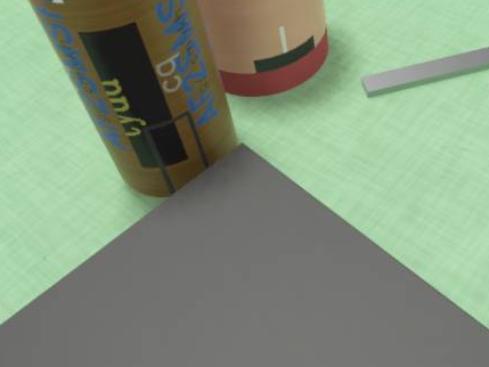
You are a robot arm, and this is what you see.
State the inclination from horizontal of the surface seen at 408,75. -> 1°.
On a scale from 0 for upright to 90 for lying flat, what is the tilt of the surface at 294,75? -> 0°.
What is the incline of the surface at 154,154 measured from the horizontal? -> 90°.
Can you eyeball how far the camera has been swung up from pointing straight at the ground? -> 40°.
